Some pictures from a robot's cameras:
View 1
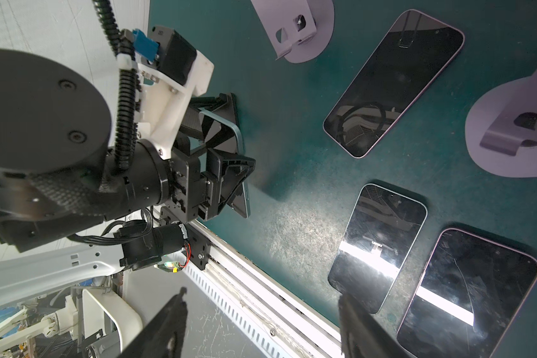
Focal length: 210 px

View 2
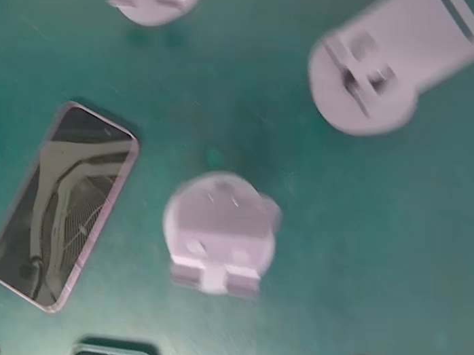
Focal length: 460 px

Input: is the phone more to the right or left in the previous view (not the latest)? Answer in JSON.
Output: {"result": "right"}
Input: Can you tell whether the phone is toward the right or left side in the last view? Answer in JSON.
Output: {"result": "left"}
